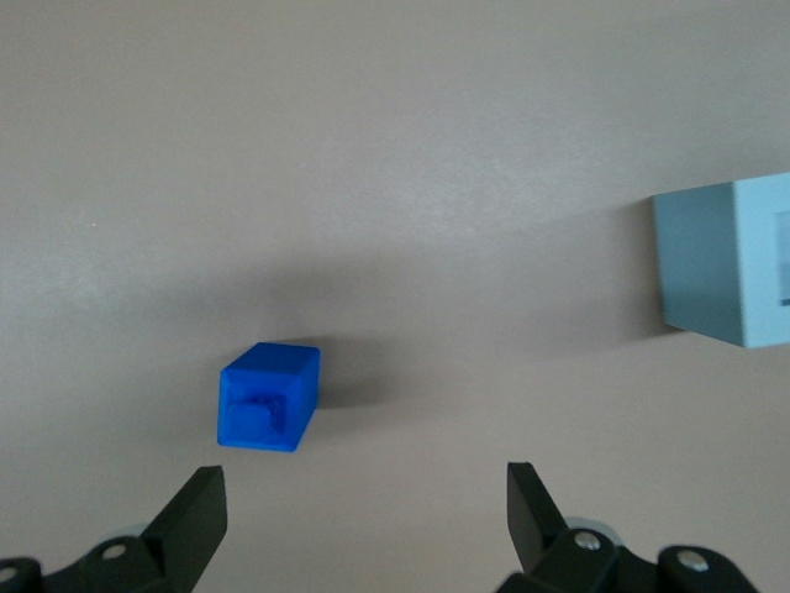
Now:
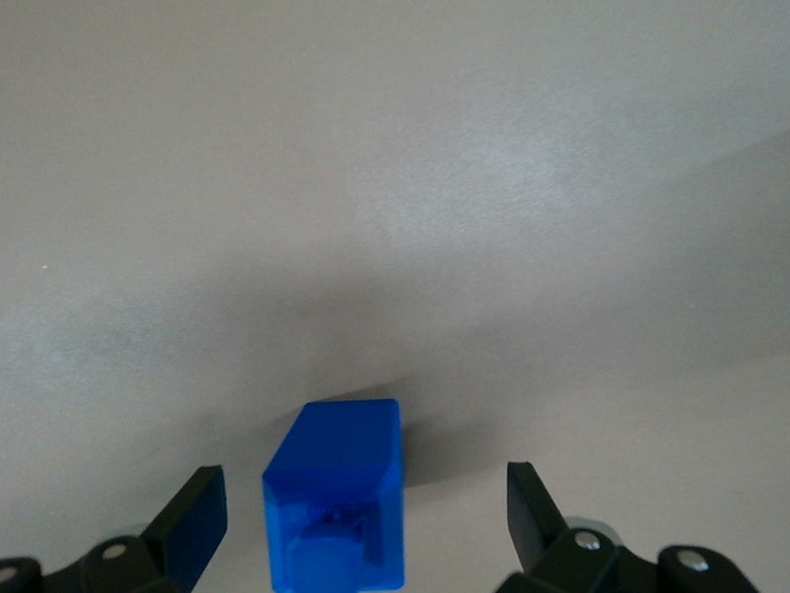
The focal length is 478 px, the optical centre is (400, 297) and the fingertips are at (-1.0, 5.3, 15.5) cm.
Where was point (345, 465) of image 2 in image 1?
[271, 374]
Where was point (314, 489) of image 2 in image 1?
[249, 383]
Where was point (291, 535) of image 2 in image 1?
[232, 402]
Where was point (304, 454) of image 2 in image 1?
[248, 366]
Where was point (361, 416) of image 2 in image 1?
[291, 354]
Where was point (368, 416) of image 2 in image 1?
[296, 355]
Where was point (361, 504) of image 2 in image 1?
[275, 395]
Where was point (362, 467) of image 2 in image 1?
[281, 376]
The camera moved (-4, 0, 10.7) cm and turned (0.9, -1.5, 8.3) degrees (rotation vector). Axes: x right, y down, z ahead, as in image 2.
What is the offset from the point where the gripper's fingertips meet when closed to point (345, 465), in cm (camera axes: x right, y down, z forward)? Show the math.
Match in image 1: (271, 374)
Lens distortion: small
Corrected for the turn = (271, 374) rotated by (-0.9, 1.5, -8.3) degrees = (297, 398)
Disparity in y = 398 − 465 = -67 px
Pixels from centre = 398 − 297 = 101 px
Depth = (focal length × move down − pixels from centre × move ahead) / disparity = (478 × 0 − 101 × 10.7) / (-67) = (0 − 1080.7) / (-67) = -1080.7 / (-67) = 16.1 cm
Right of the camera = (x − centre x) × depth / focal length = (345 − 400) × 16.1 / 478 = -1.9 cm
Down from the camera = (y − centre y) × depth / focal length = (465 − 297) × 16.1 / 478 = 5.7 cm
Offset = (right, down, depth) − fingertips = (-1.9, 5.7, 16.1) − (-1.0, 5.3, 15.5) = (-0.9, 0.4, 0.6) cm
Would closing now pinch that exact spot? maybe
